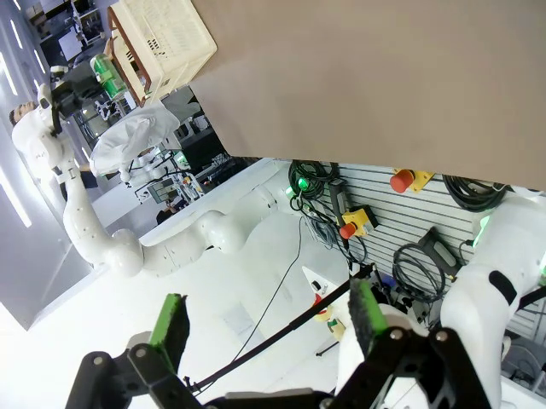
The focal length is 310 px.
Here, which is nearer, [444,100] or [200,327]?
[444,100]

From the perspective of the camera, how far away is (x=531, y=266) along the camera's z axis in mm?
337

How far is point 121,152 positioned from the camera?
1.696 metres

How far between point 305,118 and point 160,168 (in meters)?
2.931

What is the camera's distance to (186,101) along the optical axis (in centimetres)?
192.5

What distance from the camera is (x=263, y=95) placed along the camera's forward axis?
0.694 meters

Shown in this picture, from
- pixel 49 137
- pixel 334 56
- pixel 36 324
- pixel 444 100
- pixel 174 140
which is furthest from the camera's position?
pixel 174 140

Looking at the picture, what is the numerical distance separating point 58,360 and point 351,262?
2.081 m

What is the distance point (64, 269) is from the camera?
2612 millimetres

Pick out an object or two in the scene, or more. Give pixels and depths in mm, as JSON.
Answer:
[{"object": "can", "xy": [105, 75], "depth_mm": 646}, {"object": "basket", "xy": [162, 38], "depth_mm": 655}]

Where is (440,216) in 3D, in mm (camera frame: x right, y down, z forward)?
(383, 12, 617)

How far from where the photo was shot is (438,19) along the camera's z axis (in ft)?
0.841

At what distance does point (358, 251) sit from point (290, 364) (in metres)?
1.794

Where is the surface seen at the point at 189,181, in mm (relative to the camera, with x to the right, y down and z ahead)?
(-885, -324, 3279)

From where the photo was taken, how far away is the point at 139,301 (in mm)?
1852

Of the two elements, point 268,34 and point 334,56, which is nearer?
point 334,56

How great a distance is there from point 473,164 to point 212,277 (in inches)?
75.41

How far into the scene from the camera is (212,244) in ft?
3.269
